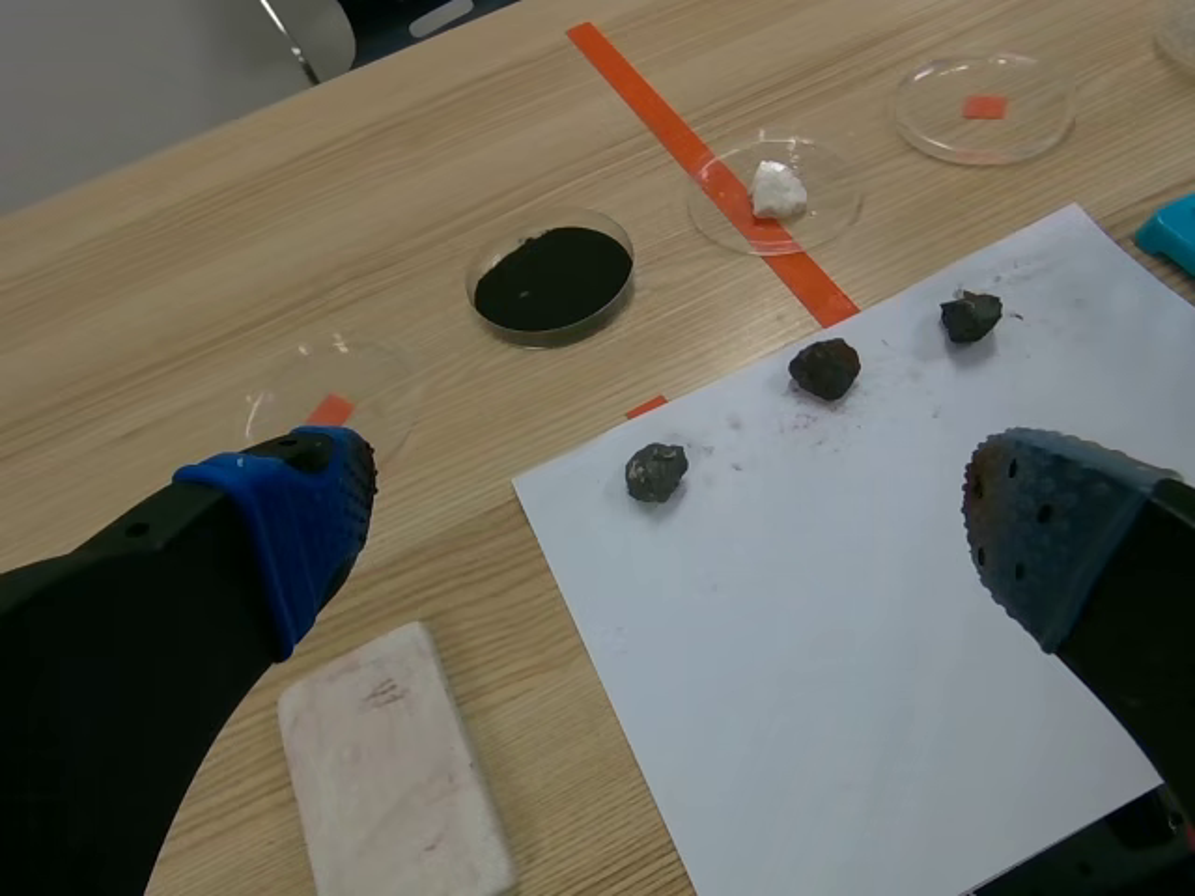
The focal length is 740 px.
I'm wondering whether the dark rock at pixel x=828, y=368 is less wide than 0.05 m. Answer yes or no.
Yes.
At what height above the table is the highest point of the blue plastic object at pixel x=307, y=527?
0.208 m.
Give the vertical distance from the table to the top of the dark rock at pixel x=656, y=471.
0.019 m.
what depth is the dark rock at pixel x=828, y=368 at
0.314 m.
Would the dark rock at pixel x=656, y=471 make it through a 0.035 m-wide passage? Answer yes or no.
Yes.
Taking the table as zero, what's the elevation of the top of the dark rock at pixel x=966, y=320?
0.018 m.
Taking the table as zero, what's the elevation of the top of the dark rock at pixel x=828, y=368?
0.019 m.
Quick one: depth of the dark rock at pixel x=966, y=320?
0.313 m.
